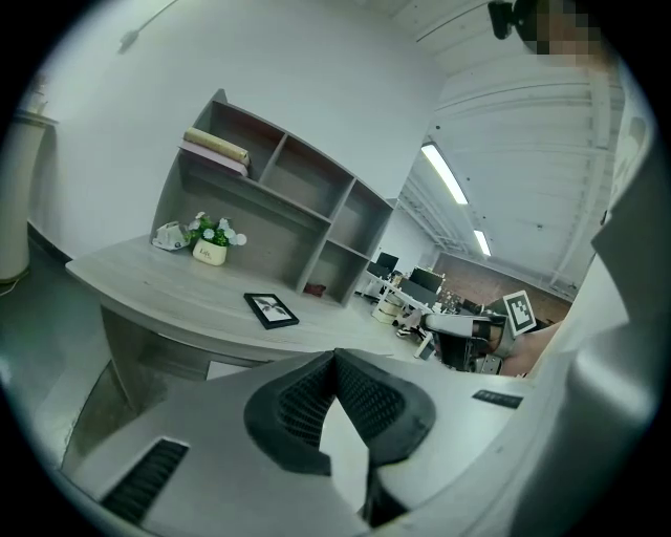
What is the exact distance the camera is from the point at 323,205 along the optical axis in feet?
2.368

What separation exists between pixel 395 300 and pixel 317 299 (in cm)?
276.5

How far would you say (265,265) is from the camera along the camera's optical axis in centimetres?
70.7

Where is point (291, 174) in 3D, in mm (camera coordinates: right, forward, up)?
(-192, 622, 411)

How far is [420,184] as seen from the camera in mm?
2636

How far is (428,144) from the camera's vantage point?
4.495 ft

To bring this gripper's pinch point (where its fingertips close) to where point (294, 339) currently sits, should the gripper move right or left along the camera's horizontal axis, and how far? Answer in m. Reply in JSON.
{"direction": "left", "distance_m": 0.118}

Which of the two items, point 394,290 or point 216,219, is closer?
point 216,219

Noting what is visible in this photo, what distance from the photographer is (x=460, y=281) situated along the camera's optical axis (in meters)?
4.180

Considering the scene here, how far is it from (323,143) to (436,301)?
284.2 centimetres

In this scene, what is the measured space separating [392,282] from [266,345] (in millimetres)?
3159

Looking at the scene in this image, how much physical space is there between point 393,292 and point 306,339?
302.5cm

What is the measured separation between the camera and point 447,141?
1.401 metres

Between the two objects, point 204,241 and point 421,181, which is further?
point 421,181

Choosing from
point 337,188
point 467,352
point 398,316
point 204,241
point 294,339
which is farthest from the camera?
point 398,316

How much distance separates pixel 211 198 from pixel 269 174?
0.873ft

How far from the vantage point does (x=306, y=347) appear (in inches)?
14.95

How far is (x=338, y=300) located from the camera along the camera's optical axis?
867mm

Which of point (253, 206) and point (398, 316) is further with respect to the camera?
point (398, 316)

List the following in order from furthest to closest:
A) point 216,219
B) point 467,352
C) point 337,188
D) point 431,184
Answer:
point 431,184 → point 337,188 → point 216,219 → point 467,352

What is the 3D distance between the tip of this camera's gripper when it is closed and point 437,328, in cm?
17.6

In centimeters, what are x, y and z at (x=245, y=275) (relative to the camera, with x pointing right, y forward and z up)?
(-37.4, 60.6, -3.0)

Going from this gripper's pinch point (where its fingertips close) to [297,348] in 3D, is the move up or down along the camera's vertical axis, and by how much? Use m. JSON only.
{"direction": "down", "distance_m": 0.146}

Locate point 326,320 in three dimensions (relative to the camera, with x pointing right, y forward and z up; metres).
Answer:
(-0.034, 0.581, -0.199)

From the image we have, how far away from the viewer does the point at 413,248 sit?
4308 millimetres

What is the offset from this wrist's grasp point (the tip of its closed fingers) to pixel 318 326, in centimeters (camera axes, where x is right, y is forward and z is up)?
(-6.7, 40.1, -14.4)

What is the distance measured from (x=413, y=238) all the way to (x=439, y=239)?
934 mm
